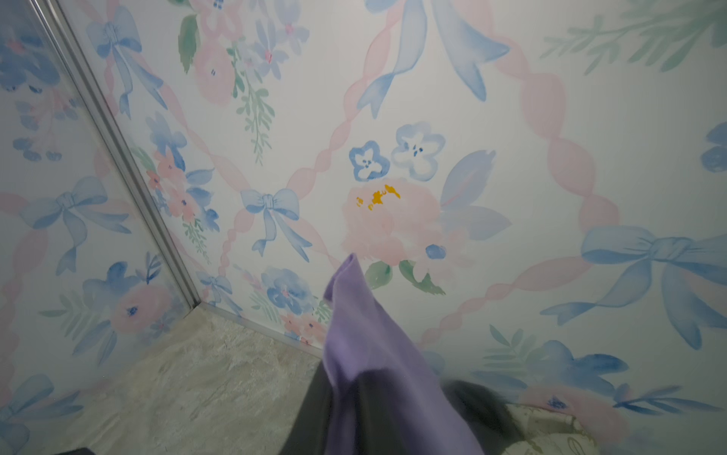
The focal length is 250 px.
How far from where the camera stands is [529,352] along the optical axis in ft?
1.357

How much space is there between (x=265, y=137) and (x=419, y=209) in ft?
0.926

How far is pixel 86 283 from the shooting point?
1.948 ft

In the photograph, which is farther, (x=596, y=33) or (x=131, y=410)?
(x=131, y=410)

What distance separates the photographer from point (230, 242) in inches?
24.54

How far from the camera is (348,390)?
0.079m

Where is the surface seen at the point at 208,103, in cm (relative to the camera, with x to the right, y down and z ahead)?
(-24.1, -20.7, 45.4)

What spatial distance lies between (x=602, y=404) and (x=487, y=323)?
0.666 feet

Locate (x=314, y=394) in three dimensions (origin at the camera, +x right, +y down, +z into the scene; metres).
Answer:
(-0.009, 0.046, 0.075)

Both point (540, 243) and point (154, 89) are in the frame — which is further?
point (154, 89)

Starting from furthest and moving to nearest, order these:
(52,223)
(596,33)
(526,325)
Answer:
(52,223), (526,325), (596,33)

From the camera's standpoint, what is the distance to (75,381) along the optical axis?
601 millimetres

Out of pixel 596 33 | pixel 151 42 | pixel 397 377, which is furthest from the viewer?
pixel 151 42

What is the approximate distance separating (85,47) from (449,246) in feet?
2.557

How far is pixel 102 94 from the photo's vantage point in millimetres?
555

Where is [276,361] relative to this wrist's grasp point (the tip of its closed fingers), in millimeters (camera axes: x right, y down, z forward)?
(-164, 260, 535)

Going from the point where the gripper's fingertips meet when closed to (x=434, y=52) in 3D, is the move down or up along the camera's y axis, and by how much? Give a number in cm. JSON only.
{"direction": "up", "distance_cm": 23.7}

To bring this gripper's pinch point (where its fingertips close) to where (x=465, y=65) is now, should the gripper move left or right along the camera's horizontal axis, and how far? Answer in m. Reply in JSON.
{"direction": "right", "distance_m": 0.136}

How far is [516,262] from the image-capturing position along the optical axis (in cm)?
35.6

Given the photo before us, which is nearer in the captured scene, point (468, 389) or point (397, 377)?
point (397, 377)

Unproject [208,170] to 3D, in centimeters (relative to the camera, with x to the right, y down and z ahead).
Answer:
(-28.6, -11.2, 53.6)

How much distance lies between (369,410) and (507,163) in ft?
1.073

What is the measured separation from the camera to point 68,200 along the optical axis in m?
0.547

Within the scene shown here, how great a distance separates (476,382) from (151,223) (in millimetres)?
850

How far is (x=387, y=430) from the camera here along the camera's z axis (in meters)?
0.063

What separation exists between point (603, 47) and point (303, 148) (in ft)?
1.175

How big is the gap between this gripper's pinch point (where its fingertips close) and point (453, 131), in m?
0.307
